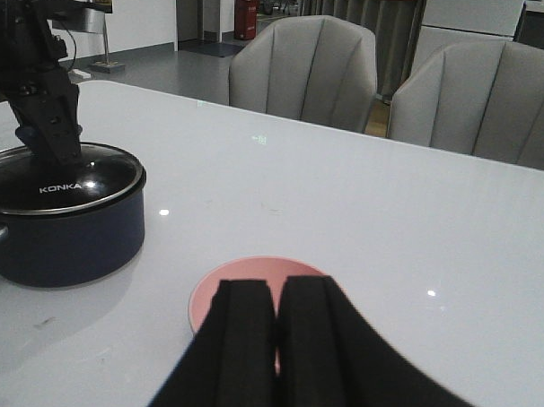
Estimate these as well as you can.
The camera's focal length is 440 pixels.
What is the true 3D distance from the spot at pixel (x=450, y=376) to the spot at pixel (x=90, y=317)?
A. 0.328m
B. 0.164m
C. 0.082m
A.
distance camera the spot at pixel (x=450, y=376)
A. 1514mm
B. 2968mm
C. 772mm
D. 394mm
D.
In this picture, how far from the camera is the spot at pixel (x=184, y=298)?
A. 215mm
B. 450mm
B.
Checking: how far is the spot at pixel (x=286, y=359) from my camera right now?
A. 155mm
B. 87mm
B.
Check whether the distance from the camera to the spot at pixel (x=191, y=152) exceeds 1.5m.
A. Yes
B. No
B.
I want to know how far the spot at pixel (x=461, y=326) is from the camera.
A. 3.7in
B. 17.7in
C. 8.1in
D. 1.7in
B.
